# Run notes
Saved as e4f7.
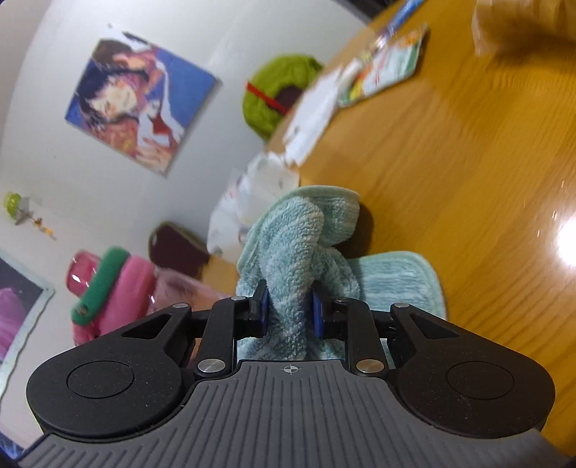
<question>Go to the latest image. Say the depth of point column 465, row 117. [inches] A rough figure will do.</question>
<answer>About 6 inches</answer>
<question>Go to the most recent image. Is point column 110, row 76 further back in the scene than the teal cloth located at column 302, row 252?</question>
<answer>Yes</answer>
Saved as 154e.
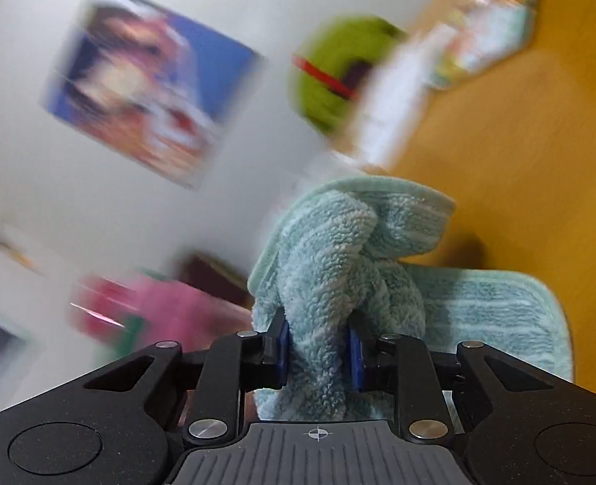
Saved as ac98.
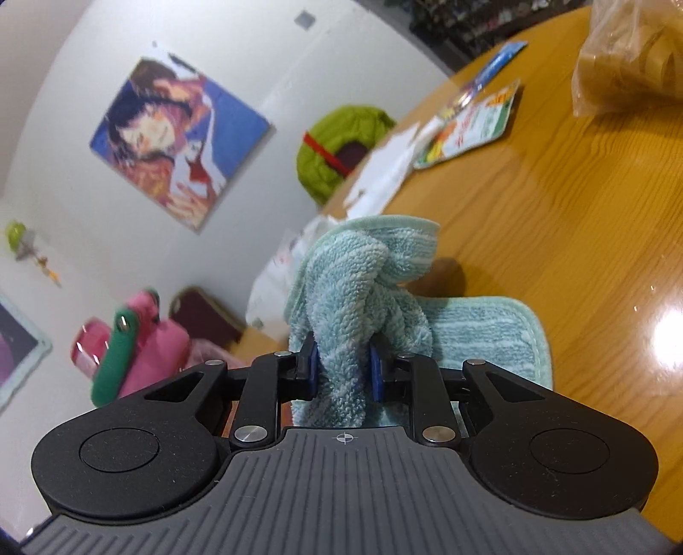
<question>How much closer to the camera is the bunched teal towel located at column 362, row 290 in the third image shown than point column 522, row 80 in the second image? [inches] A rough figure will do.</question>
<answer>4 inches</answer>
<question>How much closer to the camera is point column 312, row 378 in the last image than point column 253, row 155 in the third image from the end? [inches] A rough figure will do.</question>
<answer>58 inches</answer>
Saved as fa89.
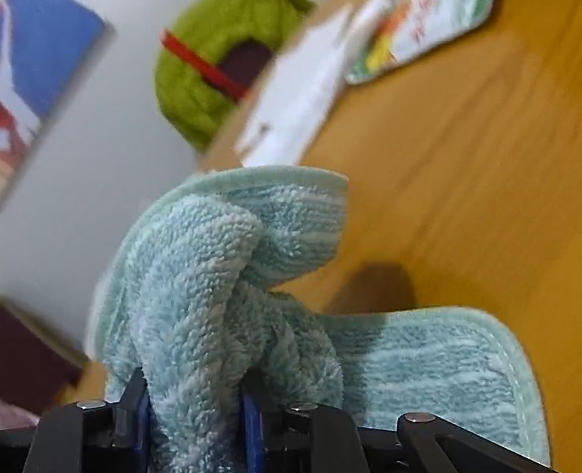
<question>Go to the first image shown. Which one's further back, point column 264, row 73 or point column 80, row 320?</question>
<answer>Point column 264, row 73</answer>
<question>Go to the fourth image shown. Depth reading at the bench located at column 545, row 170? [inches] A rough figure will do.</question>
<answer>About 8 inches</answer>
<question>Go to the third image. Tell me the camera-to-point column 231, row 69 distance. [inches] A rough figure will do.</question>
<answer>About 51 inches</answer>
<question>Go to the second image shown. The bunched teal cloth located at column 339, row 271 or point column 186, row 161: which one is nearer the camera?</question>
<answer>The bunched teal cloth located at column 339, row 271</answer>
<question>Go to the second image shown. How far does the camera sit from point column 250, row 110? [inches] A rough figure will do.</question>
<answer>About 61 inches</answer>
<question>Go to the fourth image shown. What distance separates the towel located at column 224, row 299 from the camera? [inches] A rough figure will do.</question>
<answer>About 5 inches</answer>
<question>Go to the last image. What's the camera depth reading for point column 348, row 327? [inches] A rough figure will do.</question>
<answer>About 7 inches</answer>
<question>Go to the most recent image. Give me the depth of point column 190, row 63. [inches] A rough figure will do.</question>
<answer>About 54 inches</answer>
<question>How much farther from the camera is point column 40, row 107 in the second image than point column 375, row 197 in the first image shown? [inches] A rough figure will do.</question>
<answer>50 inches</answer>
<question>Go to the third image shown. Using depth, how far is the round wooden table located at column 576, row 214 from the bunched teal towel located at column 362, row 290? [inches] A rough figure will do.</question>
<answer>About 5 inches</answer>
